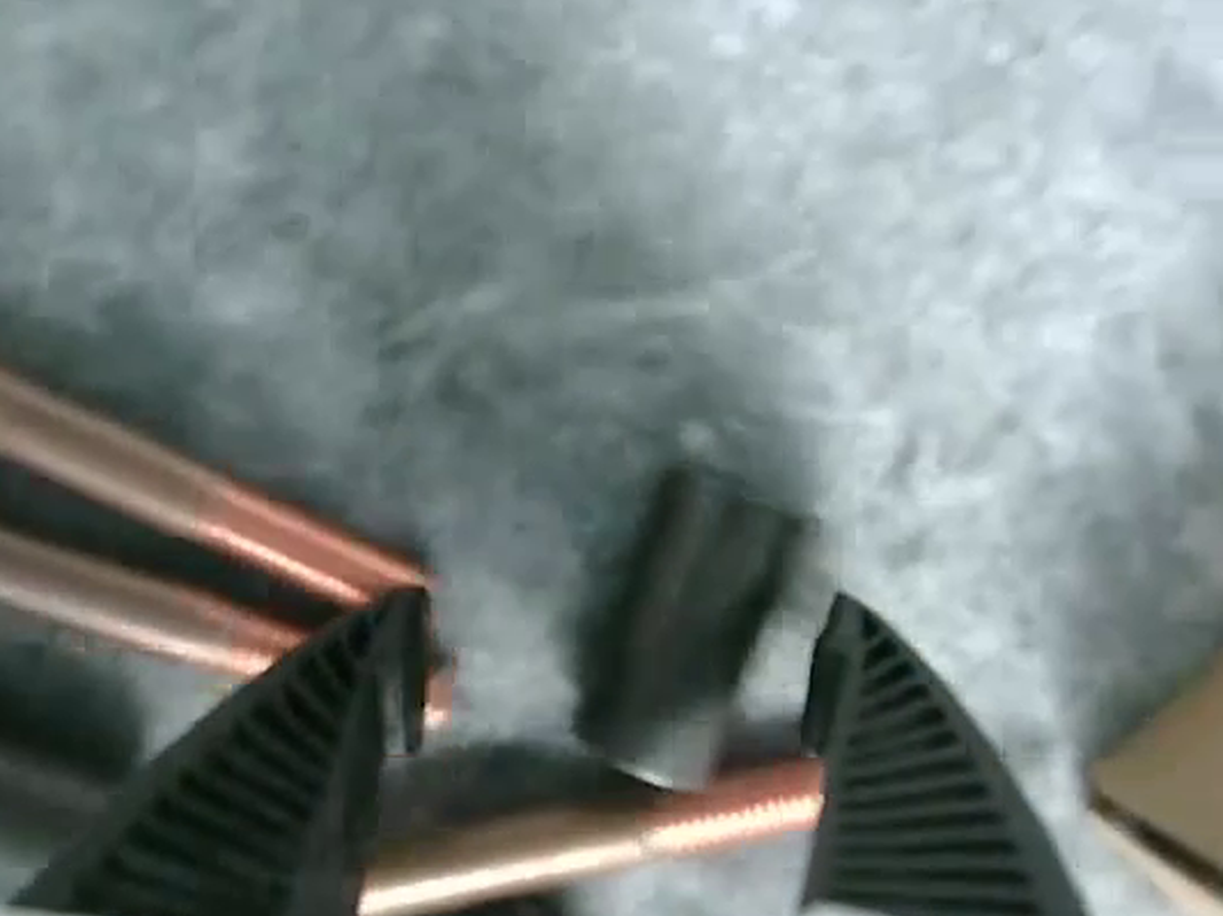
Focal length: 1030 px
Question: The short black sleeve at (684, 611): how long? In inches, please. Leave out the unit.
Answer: 1.3

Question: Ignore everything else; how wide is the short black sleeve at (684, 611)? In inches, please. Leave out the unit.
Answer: 0.7

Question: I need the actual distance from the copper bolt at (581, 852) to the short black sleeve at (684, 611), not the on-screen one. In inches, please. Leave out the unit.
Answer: 1.2

